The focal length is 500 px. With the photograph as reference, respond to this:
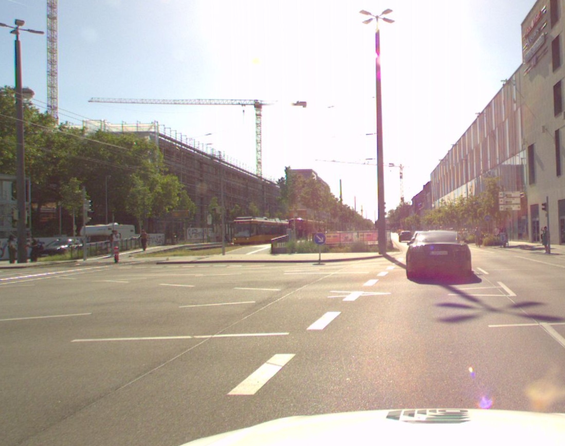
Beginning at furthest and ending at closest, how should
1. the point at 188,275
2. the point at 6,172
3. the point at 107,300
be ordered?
the point at 6,172
the point at 188,275
the point at 107,300

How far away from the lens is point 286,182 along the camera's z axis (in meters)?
37.2

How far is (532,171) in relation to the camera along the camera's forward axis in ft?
139

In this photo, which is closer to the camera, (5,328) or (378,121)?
(5,328)

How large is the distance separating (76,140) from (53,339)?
80.1m

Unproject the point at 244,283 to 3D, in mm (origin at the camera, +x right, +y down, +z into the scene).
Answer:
(-895, 1732, 15361)

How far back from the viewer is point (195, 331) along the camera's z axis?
809 centimetres

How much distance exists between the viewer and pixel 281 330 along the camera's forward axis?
7.73 m

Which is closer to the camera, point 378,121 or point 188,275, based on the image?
point 188,275

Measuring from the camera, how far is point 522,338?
600cm

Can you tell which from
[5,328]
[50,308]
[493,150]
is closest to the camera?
[5,328]

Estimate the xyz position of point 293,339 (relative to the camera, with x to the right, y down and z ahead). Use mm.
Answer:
(224, 1572, 7040)

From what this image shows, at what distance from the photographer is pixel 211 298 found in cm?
1213

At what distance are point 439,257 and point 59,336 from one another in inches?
352

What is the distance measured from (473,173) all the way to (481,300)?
68.0m

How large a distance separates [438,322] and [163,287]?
9368 millimetres

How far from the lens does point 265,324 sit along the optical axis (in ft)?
27.2

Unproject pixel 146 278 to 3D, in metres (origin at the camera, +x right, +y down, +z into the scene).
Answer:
(-4.22, 1.84, 18.74)

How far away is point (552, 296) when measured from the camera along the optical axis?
357 inches

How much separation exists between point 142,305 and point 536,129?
1535 inches

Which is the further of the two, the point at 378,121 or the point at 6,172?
the point at 6,172

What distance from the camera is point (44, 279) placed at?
20.2 metres

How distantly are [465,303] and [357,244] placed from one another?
25893 millimetres
